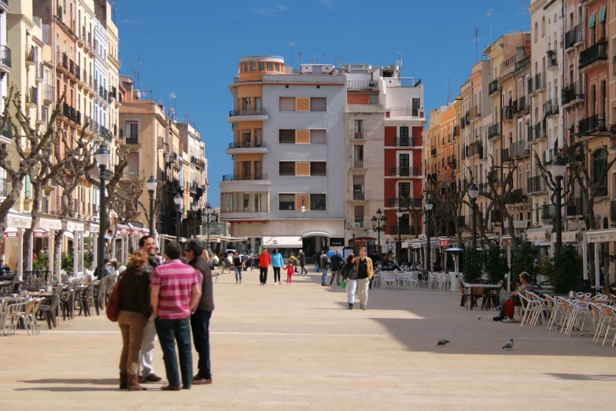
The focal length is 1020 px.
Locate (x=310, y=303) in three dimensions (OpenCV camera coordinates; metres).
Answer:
(0.07, 2.93, 30.58)

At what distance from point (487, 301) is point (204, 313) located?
17474mm

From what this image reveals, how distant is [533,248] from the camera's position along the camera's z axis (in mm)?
30422

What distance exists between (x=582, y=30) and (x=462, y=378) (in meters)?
42.2

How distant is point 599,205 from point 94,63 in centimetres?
3831

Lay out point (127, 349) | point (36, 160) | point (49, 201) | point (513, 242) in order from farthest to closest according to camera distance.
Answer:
point (49, 201), point (513, 242), point (36, 160), point (127, 349)

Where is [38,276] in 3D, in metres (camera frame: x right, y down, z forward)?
(-8.57, 2.26, 32.44)

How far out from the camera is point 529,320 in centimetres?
2317

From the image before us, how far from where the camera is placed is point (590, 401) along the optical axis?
1108 cm

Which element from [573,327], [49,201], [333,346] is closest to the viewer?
[333,346]

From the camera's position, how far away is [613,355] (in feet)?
53.4

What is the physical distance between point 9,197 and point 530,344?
1181 cm

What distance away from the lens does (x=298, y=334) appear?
62.7ft

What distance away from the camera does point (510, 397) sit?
11312mm

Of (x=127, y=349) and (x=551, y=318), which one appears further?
(x=551, y=318)

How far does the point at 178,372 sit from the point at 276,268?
34.6m

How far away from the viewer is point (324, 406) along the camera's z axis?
407 inches

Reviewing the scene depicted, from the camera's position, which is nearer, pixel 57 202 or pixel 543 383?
pixel 543 383

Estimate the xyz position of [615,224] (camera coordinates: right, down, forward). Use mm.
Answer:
(13476, 810, 44719)

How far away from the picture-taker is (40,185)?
87.2 feet

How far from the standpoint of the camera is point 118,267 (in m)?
30.1

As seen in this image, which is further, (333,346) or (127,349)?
(333,346)

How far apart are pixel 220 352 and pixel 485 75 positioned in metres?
65.3
